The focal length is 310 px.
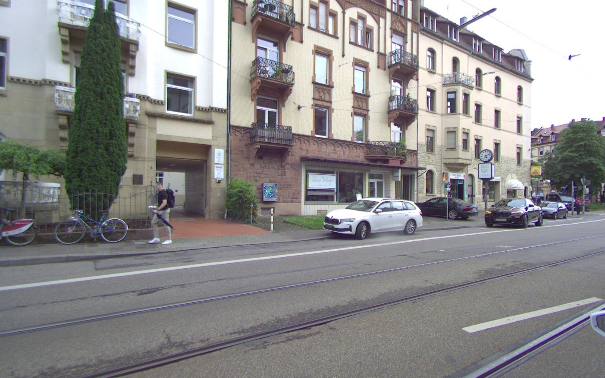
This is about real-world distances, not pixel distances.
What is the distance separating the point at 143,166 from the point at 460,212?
766 inches

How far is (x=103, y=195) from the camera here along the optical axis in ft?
32.0

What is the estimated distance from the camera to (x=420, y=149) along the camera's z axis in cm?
2665

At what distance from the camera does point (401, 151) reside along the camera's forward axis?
24726mm

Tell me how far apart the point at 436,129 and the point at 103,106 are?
25843 mm

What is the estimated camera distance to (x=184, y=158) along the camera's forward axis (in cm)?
1851

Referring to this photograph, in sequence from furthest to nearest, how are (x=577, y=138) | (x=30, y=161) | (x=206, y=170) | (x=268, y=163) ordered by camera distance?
(x=577, y=138) > (x=268, y=163) > (x=206, y=170) > (x=30, y=161)

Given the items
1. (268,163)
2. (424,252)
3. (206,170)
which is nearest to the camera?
(424,252)

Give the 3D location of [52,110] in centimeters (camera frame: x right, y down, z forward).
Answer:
(-1062, -328, 1304)

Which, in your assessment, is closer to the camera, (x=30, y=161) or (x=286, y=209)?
(x=30, y=161)

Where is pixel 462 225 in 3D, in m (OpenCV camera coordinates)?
(9.07, 1.86, 17.80)

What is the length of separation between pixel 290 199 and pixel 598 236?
14496 mm

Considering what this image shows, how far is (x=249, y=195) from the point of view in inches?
585

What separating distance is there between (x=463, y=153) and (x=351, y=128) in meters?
12.6

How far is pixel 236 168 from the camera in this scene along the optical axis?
58.3 ft

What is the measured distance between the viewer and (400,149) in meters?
23.7

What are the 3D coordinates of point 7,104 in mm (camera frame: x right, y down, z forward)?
(-12074, -3377, 12582)

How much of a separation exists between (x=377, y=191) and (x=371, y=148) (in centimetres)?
382

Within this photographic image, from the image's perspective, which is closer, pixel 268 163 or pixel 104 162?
pixel 104 162

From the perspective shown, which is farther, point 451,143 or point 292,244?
point 451,143

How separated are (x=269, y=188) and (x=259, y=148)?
2.40 metres

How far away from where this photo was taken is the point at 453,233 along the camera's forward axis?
42.1 feet

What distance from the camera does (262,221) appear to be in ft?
48.2
